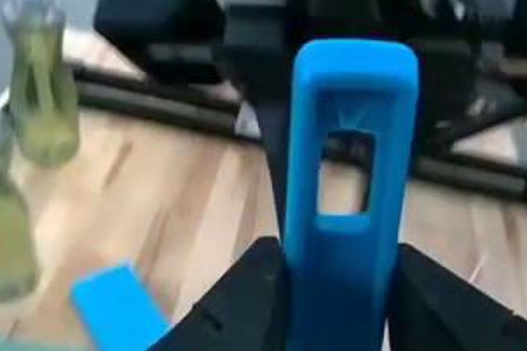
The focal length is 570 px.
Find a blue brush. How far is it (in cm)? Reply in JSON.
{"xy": [353, 74], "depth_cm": 8.5}
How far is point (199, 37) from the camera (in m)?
0.214
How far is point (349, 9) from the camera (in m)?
0.193
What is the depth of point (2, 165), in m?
0.472
